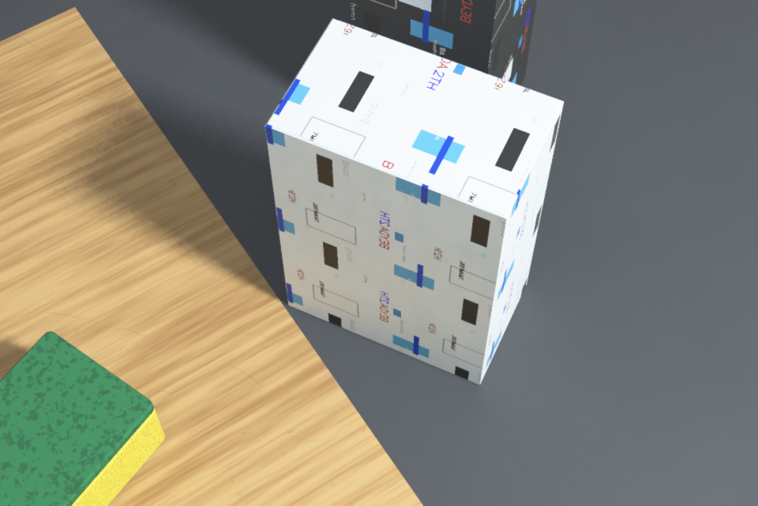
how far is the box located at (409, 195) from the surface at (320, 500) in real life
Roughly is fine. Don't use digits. six inches
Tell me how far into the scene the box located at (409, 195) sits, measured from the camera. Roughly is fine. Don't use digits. twenty inches
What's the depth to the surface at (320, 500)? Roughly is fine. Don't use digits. twenty-three inches
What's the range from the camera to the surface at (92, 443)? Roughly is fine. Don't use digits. twenty-two inches
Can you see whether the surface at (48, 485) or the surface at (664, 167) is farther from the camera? the surface at (664, 167)
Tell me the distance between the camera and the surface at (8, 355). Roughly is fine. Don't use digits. twenty-four inches
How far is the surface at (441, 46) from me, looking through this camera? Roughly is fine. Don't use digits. twenty-four inches
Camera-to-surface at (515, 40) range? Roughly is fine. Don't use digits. twenty-five inches
